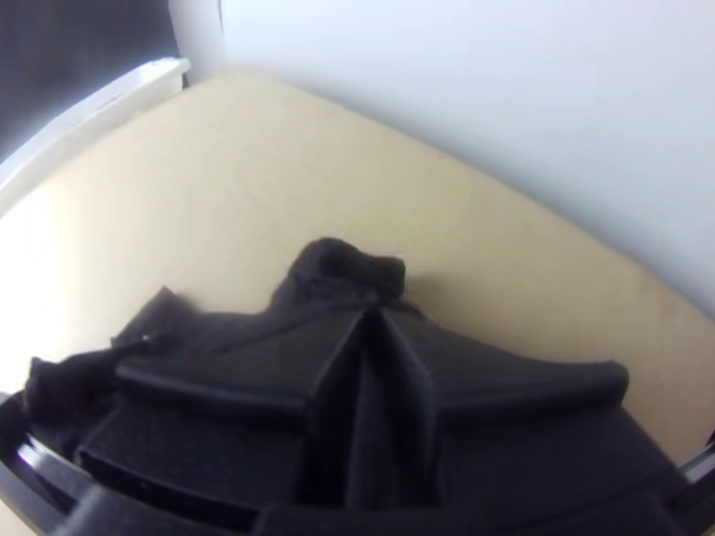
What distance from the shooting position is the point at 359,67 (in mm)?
427

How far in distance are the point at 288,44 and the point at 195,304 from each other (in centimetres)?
53.1

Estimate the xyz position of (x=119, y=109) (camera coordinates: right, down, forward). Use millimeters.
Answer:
(-353, -216, 368)

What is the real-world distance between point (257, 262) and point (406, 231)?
100 mm

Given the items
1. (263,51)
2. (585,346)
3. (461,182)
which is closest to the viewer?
(585,346)

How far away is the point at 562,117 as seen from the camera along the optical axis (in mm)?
263

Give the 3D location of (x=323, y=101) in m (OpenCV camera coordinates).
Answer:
(-0.040, -0.183, 0.345)

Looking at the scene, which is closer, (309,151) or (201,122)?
(309,151)

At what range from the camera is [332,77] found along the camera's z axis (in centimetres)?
48.2

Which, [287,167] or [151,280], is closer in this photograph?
[151,280]

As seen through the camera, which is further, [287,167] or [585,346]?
[287,167]

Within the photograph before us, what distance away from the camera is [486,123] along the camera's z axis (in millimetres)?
338

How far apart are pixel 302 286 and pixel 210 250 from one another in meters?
0.111

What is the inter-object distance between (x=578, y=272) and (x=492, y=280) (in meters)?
0.065

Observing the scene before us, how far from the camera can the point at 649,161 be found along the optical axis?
8.43 inches

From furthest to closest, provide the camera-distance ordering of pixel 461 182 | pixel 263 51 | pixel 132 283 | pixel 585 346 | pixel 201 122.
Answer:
pixel 263 51
pixel 201 122
pixel 461 182
pixel 132 283
pixel 585 346

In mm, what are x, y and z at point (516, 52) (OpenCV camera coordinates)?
(153, -205, 254)

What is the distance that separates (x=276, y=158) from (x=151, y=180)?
0.131 m

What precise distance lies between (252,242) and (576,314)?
216 mm

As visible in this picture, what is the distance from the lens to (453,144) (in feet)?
1.290

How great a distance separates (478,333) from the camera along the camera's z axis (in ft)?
0.583

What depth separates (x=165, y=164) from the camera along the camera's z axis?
0.295 meters

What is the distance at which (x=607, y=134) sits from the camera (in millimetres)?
236
